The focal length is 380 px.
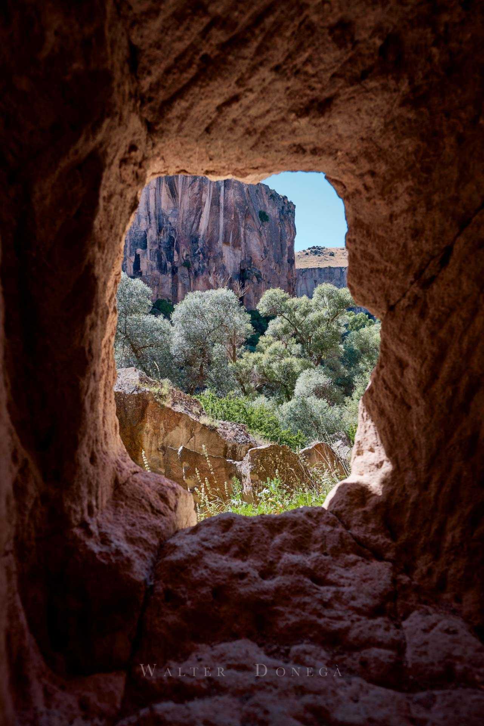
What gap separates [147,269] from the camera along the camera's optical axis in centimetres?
3259

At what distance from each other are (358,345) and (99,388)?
1929 centimetres

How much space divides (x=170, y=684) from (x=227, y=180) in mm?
36981

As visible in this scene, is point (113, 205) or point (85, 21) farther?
point (113, 205)

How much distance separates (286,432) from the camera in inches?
451

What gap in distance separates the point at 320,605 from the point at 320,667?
0.82 feet

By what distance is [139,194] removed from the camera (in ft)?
6.81

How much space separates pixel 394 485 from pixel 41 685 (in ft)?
5.75

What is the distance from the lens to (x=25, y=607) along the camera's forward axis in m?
1.41

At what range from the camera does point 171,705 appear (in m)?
1.32

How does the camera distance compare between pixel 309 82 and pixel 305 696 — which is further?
pixel 309 82

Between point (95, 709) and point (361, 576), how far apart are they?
3.95 feet

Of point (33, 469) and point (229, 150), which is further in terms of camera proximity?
point (229, 150)

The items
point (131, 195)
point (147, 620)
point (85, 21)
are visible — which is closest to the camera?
point (85, 21)

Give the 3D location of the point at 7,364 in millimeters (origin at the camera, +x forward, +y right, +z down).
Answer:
(1444, -882, 5)

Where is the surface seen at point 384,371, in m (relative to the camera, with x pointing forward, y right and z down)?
(2.33, 0.87, 0.05)

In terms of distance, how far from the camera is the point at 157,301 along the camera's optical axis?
32.0 metres

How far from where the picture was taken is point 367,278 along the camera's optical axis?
2342 mm

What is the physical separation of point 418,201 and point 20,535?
224 cm

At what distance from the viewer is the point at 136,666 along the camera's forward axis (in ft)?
4.94

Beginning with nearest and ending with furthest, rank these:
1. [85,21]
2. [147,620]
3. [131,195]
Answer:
[85,21]
[147,620]
[131,195]

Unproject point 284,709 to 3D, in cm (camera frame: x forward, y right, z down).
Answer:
(129, 14, 116)

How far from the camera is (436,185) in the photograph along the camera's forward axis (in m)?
1.81
